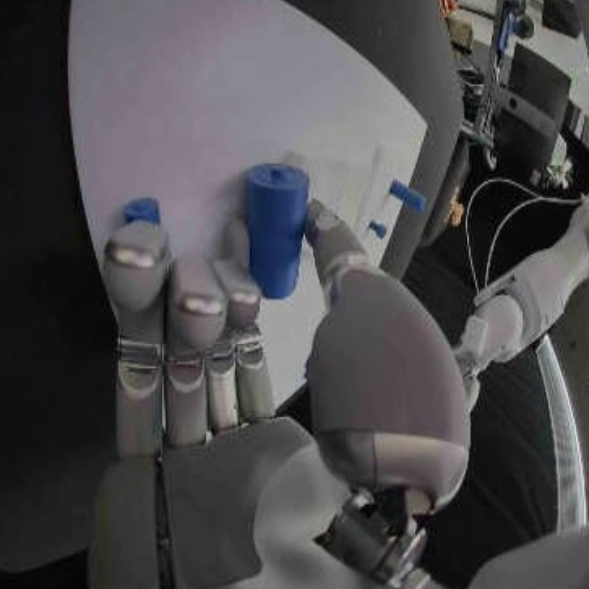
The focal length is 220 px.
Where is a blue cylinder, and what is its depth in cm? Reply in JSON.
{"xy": [276, 197], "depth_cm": 9.9}
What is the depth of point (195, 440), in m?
0.082
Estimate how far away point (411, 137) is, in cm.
21.2
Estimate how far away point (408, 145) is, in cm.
21.5
